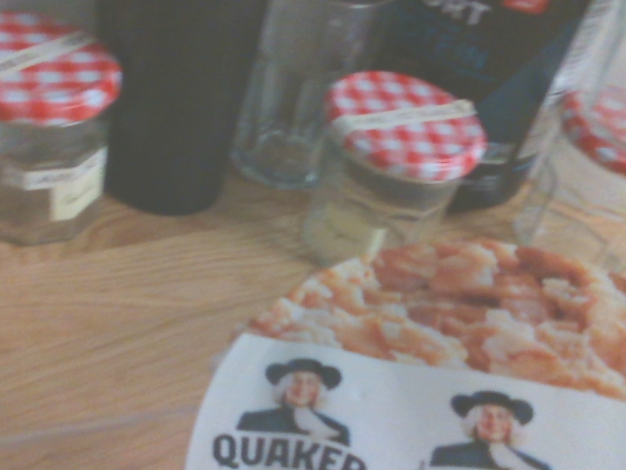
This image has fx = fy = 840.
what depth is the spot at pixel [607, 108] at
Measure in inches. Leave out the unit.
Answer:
16.0
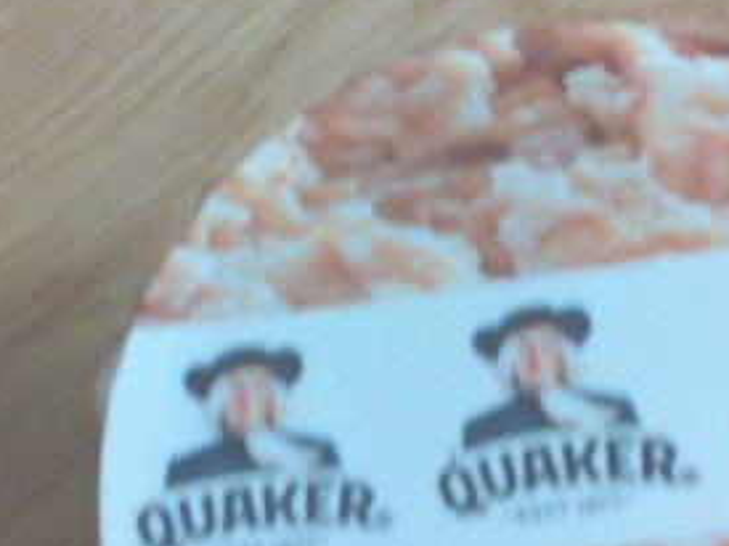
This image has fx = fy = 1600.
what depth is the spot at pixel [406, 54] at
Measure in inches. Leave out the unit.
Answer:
10.3
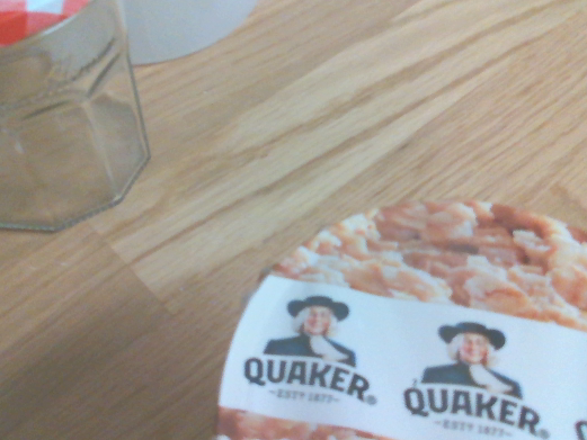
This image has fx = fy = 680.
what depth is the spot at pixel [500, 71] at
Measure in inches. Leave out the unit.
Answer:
11.0
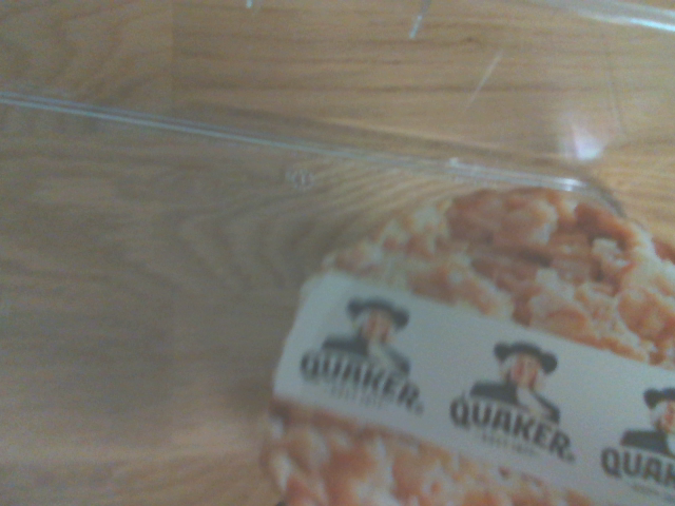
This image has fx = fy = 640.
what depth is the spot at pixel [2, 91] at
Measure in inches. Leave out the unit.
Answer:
8.8
